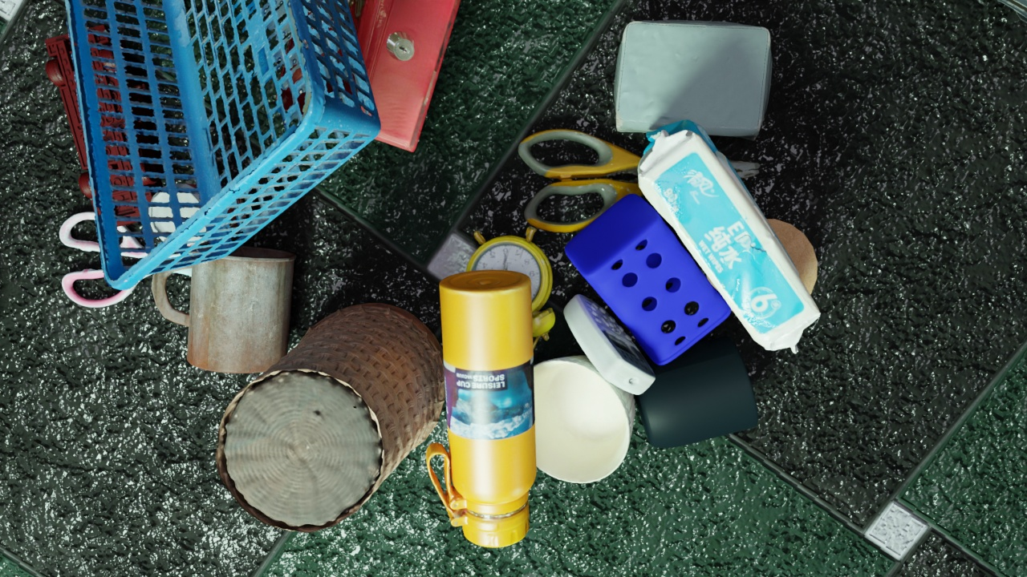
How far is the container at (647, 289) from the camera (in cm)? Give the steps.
Opposite edges: (595, 218), (697, 342)
Physical size ≈ 13.9 cm
Apparent size = √((697 - 595)² + (342 - 218)²) = 161 px
Focal length ≈ 740 px
Depth = focal length × physical size / apparent size = 740 × 13.9 / 161 = 63.9 cm
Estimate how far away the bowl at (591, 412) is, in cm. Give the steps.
Opposite edges: (585, 356), (585, 483)
Physical size ≈ 11.6 cm
Apparent size = 483 - 356 = 127 px
Depth = focal length × physical size / apparent size = 740 × 11.6 / 127 = 67.6 cm
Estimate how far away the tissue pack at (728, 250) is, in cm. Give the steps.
Opposite edges: (647, 136), (800, 339)
Physical size ≈ 20.8 cm
Apparent size = √((800 - 647)² + (339 - 136)²) = 254 px
Depth = focal length × physical size / apparent size = 740 × 20.8 / 254 = 60.6 cm
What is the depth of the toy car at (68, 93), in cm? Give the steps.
Opposite edges: (67, 34), (122, 216)
Physical size ≈ 17.4 cm
Apparent size = √((122 - 67)² + (216 - 34)²) = 190 px
Depth = focal length × physical size / apparent size = 740 × 17.4 / 190 = 67.8 cm
